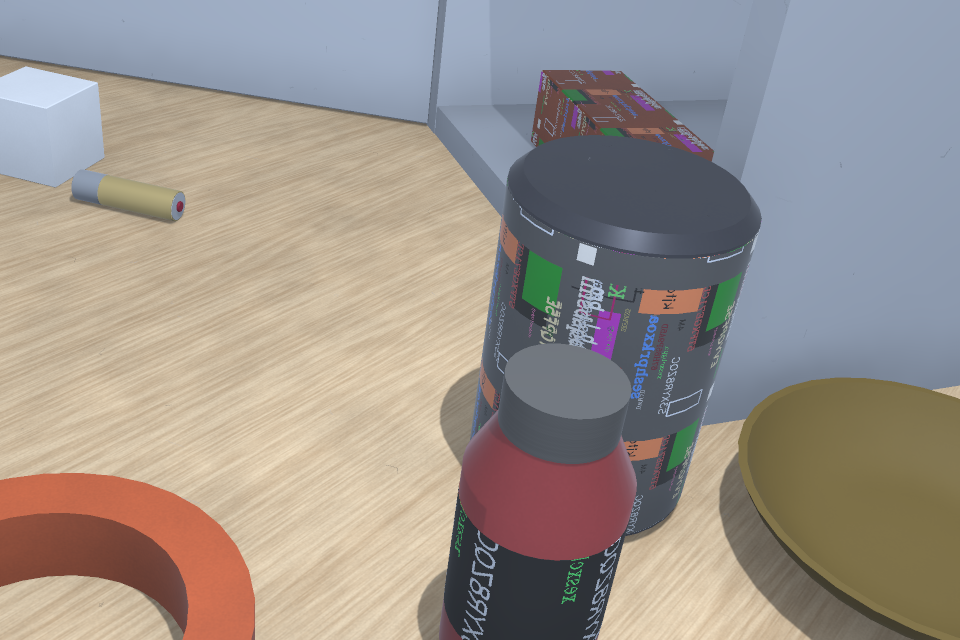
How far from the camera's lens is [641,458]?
301 mm

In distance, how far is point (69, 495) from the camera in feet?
0.912

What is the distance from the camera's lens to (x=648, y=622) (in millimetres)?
295

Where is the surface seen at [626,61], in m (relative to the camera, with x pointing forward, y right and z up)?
(0.611, 0.089, 0.157)

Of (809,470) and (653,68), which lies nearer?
(809,470)

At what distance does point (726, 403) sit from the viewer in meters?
0.377

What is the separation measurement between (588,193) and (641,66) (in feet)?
1.196

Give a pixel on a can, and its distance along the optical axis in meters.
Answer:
(624, 286), 0.267 meters

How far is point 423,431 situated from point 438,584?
0.234 ft

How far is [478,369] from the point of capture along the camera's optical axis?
1.291ft

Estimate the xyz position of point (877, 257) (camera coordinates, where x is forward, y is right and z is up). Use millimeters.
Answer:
(363, 143, 23)

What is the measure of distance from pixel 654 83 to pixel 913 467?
1.096 feet

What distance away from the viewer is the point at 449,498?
0.330 metres

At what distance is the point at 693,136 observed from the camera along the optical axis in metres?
0.473

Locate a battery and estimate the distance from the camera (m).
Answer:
(128,195), 0.459 m

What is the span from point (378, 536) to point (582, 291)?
10.3 cm

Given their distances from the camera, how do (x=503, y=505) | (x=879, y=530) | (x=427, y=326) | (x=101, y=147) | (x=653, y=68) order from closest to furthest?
(x=503, y=505) < (x=879, y=530) < (x=427, y=326) < (x=101, y=147) < (x=653, y=68)

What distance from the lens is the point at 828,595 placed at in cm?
31.3

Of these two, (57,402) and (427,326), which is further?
(427,326)
